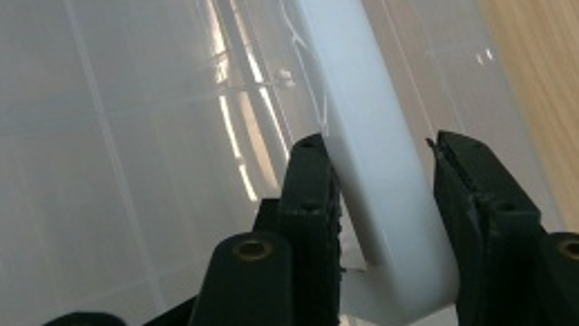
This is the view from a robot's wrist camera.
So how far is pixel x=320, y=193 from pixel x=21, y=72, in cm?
29.4 cm

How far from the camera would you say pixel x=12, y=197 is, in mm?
309 mm

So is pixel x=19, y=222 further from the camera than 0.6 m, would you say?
no

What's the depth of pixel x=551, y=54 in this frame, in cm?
36.7 cm

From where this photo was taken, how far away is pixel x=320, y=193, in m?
0.083 m

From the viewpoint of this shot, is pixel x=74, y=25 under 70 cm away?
yes

